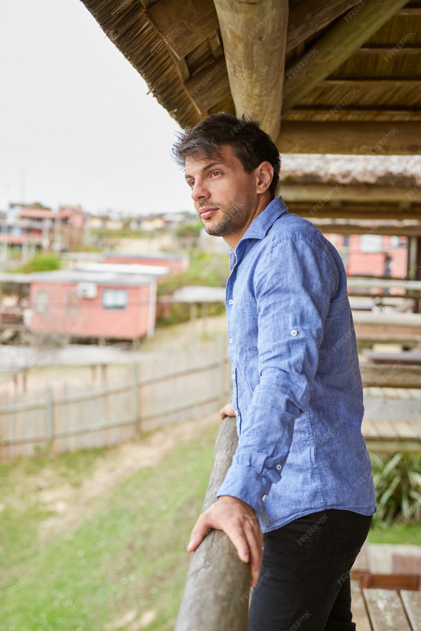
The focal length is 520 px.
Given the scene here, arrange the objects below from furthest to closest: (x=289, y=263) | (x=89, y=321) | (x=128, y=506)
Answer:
(x=89, y=321)
(x=128, y=506)
(x=289, y=263)

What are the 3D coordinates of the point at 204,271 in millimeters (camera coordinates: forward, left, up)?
(30828, 359, 2656)

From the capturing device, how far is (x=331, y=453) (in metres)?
1.25

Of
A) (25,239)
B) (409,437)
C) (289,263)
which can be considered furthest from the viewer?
(25,239)

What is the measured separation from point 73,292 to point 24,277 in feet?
9.50

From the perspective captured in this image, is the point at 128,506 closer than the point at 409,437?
No

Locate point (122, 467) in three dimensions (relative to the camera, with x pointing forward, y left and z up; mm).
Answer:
(11000, 1875, -3254)

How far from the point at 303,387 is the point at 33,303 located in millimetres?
22733

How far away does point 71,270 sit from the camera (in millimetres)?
26125

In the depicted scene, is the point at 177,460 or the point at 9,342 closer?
the point at 177,460

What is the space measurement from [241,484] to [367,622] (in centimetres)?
213

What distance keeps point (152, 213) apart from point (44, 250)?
40.3 ft

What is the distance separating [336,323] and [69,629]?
6.79 meters

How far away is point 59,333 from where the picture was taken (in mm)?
21438

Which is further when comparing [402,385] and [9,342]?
[9,342]

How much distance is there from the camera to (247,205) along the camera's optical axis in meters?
1.49

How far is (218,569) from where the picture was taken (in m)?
0.90

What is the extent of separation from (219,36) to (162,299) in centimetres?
2422

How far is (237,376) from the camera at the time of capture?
1.39m

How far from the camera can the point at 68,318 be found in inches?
866

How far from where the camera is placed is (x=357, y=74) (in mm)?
2551

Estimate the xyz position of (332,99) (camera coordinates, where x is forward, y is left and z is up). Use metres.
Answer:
(2.77, -0.66, 1.16)

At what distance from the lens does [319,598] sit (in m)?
1.32
